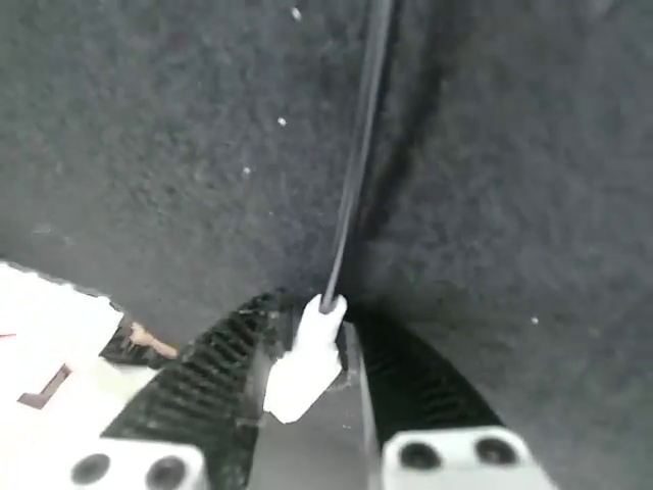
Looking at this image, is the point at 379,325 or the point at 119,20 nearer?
the point at 119,20

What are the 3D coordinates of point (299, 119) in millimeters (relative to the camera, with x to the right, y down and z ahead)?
(-7, -23, 84)

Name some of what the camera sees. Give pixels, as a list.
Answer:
- held plug (304,356)

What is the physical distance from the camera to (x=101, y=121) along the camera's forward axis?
10.6 cm

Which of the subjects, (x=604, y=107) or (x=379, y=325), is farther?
(x=379, y=325)

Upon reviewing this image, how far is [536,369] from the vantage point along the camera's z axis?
110 mm

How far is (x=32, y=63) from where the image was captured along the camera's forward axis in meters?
0.101

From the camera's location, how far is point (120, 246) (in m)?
0.145

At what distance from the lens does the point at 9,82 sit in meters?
0.107

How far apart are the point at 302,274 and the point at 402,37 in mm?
65

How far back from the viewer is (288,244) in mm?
112

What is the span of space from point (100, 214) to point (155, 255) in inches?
0.76

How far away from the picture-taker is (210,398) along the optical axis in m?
0.092

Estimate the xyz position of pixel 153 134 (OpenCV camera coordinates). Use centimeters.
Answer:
(-4.1, -2.5, 10.2)

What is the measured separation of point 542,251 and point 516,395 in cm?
5.3

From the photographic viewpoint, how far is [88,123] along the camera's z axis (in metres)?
0.108

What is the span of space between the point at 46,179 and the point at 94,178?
21 millimetres

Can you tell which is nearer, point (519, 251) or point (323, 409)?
point (519, 251)
